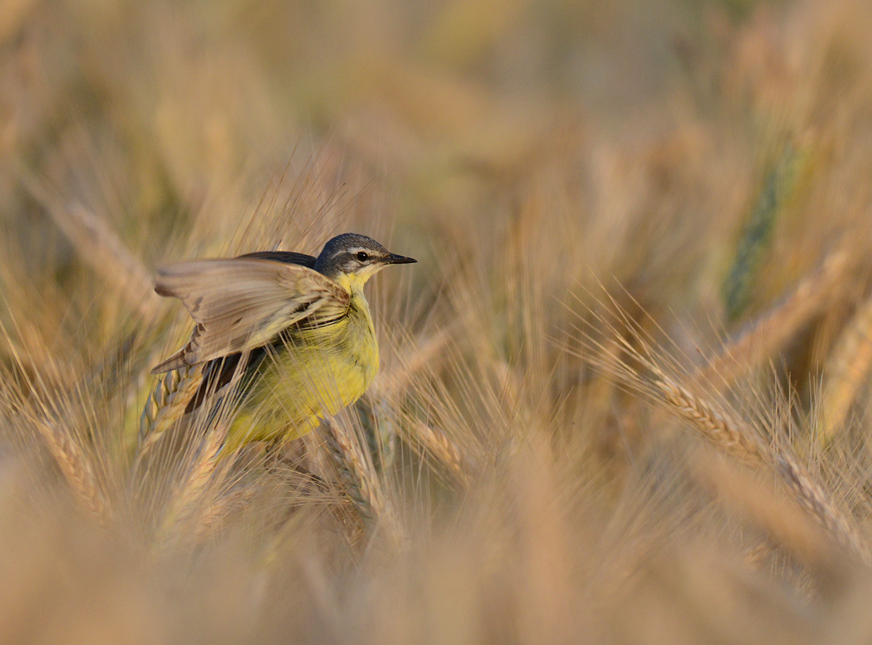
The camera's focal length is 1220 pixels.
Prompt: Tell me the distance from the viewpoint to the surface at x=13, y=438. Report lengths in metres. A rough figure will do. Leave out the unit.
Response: 0.40

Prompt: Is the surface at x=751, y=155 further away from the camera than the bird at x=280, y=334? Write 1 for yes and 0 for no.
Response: 1

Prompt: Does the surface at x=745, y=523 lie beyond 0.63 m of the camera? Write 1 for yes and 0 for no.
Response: 0

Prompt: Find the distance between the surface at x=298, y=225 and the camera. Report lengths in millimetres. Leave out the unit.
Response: 450

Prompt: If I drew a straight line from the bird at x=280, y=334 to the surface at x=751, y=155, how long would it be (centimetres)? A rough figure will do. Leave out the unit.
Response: 30

